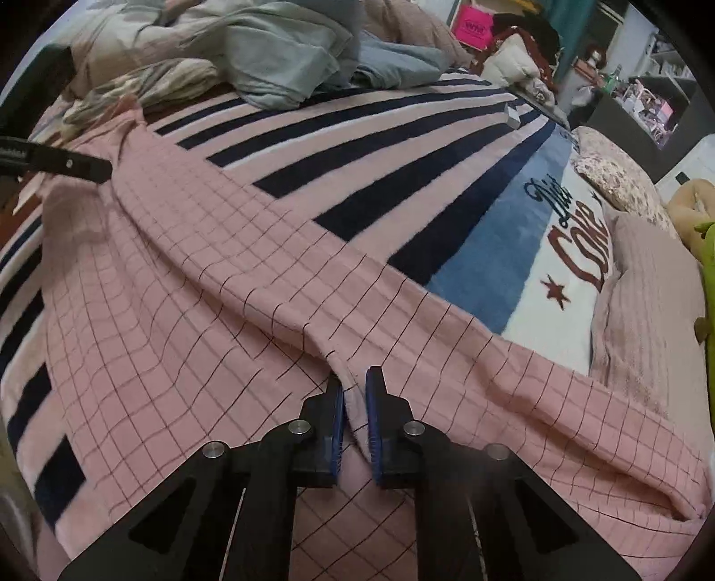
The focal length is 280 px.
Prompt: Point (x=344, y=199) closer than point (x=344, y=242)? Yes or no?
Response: no

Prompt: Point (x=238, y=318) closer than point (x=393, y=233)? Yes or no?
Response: yes

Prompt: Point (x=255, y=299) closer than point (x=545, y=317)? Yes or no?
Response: yes

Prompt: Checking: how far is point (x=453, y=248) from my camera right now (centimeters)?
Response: 21.2cm

